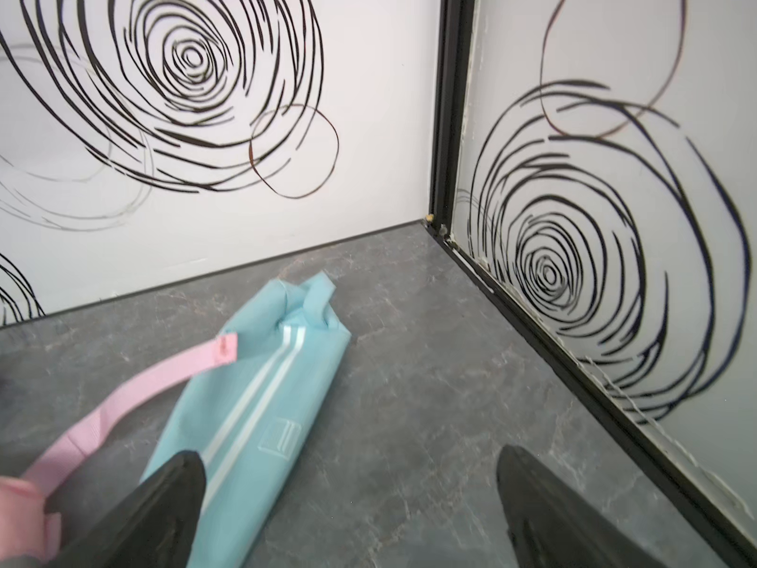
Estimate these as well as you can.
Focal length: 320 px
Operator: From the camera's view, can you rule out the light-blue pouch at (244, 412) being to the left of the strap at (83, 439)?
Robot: yes
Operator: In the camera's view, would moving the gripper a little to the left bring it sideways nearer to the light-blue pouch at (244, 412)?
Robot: yes
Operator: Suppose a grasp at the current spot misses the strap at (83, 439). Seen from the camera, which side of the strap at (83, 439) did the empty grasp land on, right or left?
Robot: right
